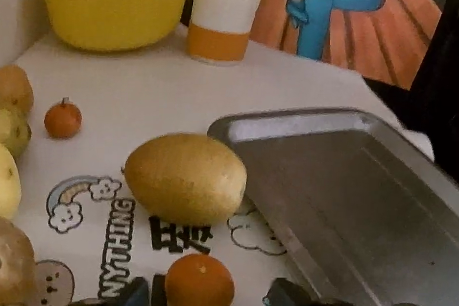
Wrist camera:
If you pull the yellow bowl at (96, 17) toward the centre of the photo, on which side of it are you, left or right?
Right
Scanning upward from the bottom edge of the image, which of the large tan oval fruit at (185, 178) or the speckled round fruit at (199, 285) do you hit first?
The speckled round fruit
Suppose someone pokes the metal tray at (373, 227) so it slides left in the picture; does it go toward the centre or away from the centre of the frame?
Toward the centre
